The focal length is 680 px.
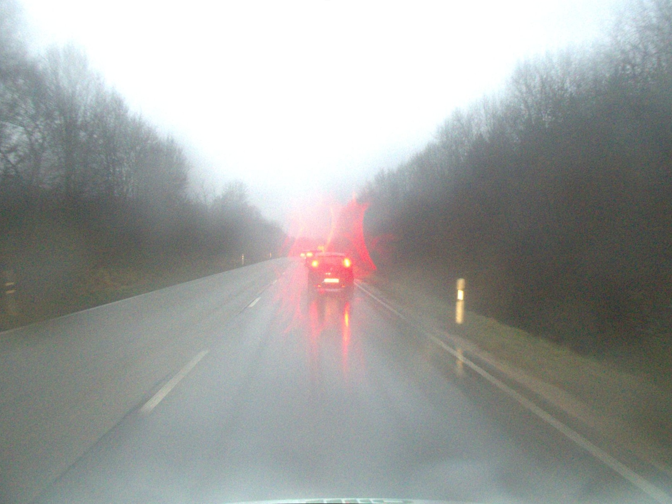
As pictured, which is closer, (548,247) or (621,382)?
(621,382)

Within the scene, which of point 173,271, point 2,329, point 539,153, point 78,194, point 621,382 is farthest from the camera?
point 173,271

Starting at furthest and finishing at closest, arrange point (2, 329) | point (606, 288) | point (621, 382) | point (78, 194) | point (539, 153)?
point (78, 194) > point (539, 153) > point (606, 288) > point (2, 329) > point (621, 382)

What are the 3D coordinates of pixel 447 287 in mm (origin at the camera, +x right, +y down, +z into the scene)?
(2376, 730, 14546)

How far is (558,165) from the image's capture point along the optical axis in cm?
2327

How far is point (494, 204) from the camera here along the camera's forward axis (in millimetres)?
30516

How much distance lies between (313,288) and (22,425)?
58.1 ft

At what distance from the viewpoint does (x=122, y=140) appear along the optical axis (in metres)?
39.7

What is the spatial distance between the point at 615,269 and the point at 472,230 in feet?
43.0

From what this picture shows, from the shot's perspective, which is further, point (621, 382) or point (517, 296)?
point (517, 296)

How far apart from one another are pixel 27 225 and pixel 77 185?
11.7 feet

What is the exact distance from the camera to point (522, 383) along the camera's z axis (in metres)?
8.24

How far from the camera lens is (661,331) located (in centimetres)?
1472

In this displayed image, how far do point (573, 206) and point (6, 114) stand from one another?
20.3 metres

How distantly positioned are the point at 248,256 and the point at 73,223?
113 feet

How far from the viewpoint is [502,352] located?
1039 centimetres

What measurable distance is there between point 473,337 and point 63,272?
60.7 ft

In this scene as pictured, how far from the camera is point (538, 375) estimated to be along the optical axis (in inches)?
336

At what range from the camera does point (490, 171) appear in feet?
102

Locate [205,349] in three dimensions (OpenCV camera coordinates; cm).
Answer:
(-194, 137, 1002)

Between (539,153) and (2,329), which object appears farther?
(539,153)

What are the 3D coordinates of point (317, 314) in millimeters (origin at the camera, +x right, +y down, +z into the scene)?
(-629, 2037, 23312)

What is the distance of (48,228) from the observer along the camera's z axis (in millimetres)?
27032
